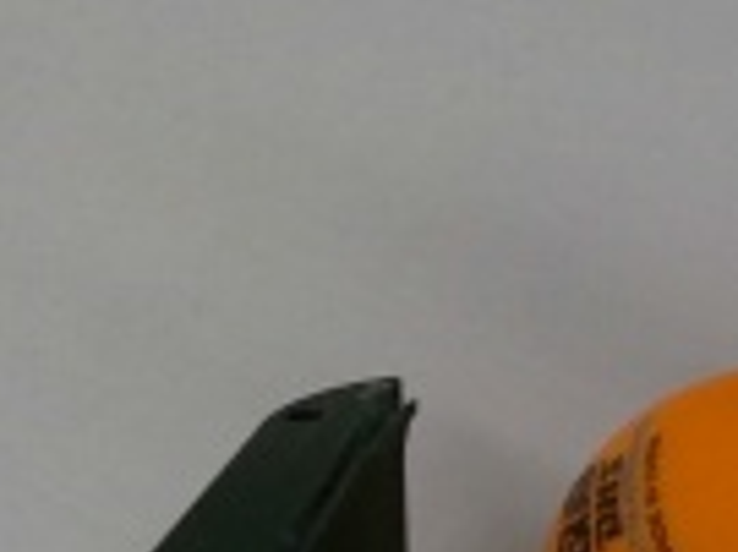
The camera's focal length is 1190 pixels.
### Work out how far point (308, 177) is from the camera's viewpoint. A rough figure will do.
15 centimetres

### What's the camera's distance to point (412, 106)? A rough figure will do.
16 centimetres

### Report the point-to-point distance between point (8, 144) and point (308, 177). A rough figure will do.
4 centimetres

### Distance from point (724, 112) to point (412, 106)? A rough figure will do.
4 centimetres

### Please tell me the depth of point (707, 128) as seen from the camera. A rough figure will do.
15 centimetres

